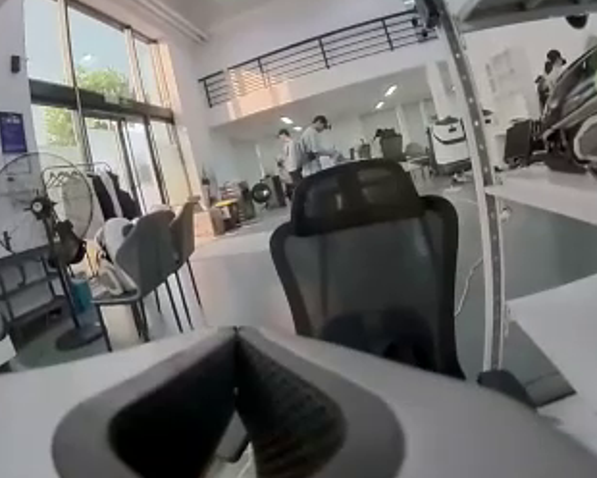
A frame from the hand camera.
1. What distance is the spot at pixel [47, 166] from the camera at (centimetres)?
238.3 cm
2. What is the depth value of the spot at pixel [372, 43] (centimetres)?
518.7 cm
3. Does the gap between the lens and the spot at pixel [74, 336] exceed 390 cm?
nope
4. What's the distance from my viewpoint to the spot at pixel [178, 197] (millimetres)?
5237 mm
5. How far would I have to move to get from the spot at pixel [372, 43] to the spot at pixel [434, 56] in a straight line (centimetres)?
128.4 cm
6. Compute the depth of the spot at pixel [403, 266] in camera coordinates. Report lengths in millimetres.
804 mm
